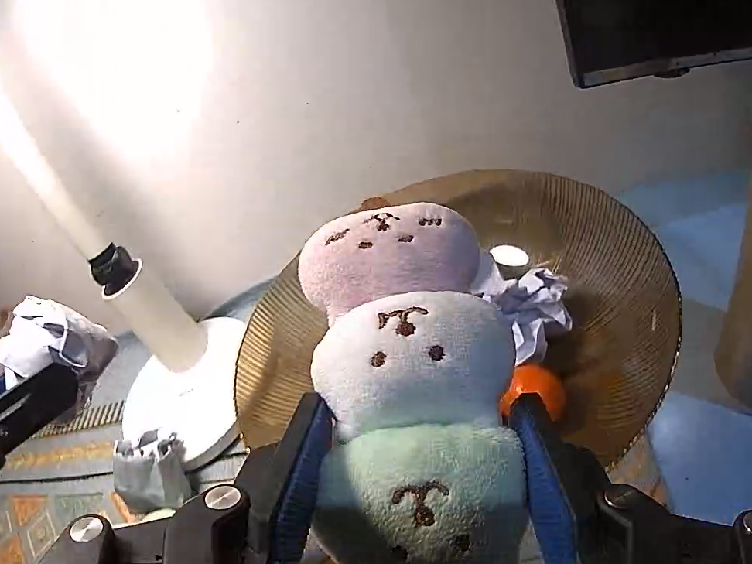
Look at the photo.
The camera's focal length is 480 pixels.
Query: Quick one: depth of the brown plate, in millimeters?
Result: 263 millimeters
Query: What's the span of the plush toy located at [429, 354] along its longest direction, in millimeters?
Result: 50 millimeters
Query: the depth at the plush toy located at [429, 354], in millimeters?
Result: 108 millimeters
